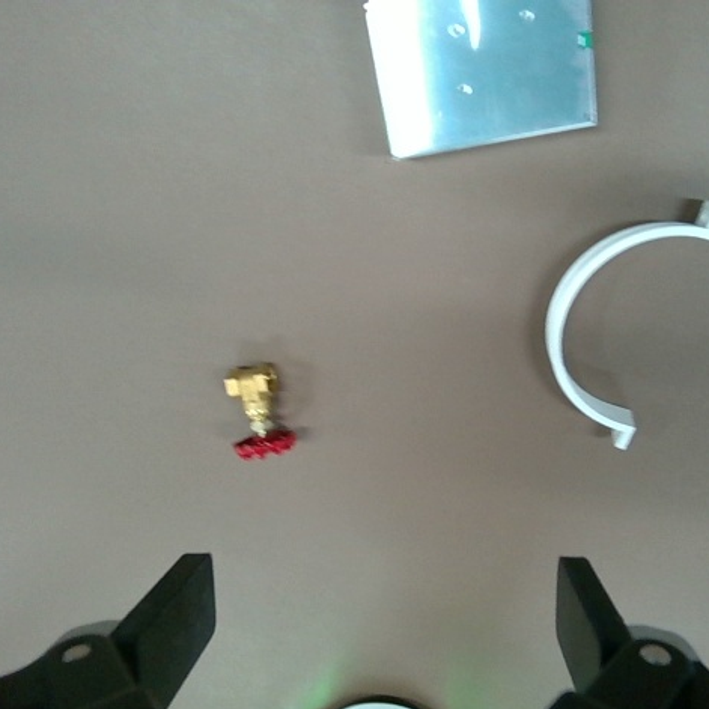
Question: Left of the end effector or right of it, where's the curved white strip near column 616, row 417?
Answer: right

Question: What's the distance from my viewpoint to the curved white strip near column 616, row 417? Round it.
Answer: 47 cm

